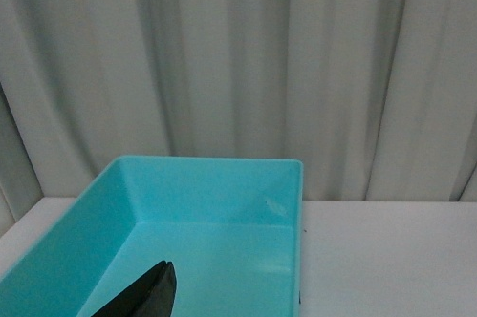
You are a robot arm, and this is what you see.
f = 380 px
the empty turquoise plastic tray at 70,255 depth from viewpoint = 390 mm.
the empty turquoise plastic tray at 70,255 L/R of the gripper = Left.
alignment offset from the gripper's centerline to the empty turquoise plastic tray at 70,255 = Left 233 mm, down 190 mm.
